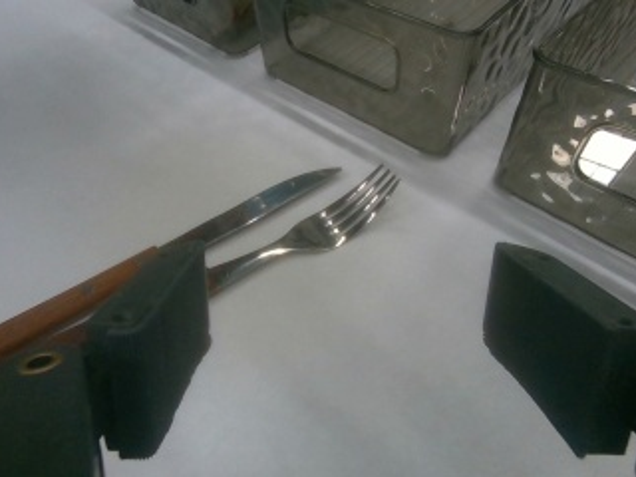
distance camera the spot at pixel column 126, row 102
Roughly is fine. 0.30 m.
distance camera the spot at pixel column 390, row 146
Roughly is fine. 0.26 m.
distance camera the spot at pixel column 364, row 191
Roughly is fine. 0.23 m.
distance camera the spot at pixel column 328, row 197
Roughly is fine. 0.24 m.
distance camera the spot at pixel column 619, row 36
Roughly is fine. 0.28 m.
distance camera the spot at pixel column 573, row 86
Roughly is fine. 0.17 m.
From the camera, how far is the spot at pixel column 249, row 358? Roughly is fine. 0.19 m.
